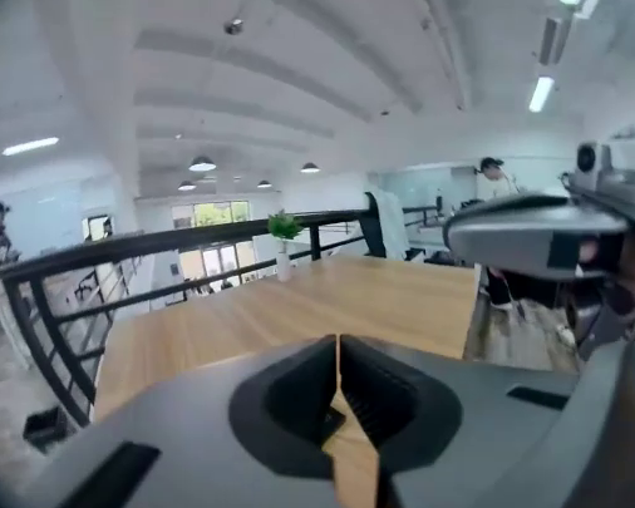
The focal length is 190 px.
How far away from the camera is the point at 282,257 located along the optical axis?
2.535 feet

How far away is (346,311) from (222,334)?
1.124 ft

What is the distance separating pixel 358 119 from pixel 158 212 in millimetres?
6436

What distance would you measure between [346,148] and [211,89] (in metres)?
3.786

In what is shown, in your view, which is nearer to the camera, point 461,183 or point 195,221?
point 461,183

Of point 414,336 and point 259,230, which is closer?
point 414,336

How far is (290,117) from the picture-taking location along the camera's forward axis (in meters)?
4.317

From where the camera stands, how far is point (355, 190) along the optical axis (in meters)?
5.281

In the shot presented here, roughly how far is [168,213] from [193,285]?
600.9 centimetres

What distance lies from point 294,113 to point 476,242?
5.469m

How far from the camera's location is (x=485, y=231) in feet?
0.291

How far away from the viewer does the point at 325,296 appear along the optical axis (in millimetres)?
638

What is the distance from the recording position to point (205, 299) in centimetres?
66.3

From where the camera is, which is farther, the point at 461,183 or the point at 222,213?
the point at 222,213

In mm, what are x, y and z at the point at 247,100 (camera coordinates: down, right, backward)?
(-3372, -1627, -3383)

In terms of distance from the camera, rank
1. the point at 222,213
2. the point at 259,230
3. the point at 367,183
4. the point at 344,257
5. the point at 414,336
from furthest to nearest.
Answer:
1. the point at 222,213
2. the point at 367,183
3. the point at 344,257
4. the point at 259,230
5. the point at 414,336

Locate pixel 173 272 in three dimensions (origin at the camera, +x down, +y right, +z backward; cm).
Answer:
(63.2, -448.3, -522.9)

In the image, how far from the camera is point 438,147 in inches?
142.21

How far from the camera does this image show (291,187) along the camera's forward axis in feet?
21.588

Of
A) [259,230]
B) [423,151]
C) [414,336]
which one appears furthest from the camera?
[423,151]

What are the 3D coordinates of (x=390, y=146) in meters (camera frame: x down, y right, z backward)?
(-2.850, 1.905, -4.301)

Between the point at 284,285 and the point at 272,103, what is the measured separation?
4689 mm

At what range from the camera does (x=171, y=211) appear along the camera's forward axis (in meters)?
5.034
